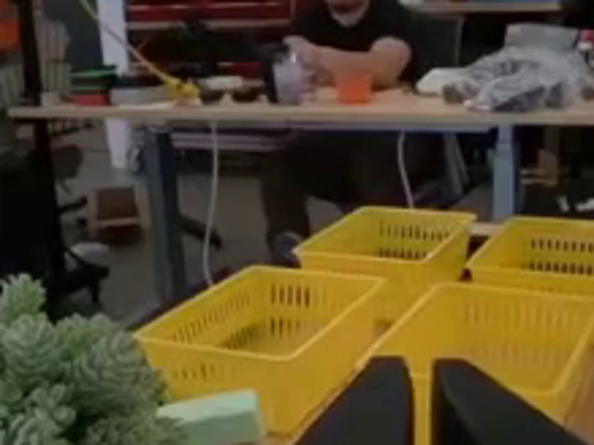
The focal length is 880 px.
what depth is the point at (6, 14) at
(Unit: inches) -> Depth: 113.9in.
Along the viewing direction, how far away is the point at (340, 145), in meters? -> I'd estimate 2.777m.
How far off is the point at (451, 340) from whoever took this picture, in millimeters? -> Close to 589mm.
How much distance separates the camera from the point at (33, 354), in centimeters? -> Roughly 32.3cm from the viewpoint.
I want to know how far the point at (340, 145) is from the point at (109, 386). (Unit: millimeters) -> I get 2477mm.
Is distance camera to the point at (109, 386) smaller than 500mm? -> yes
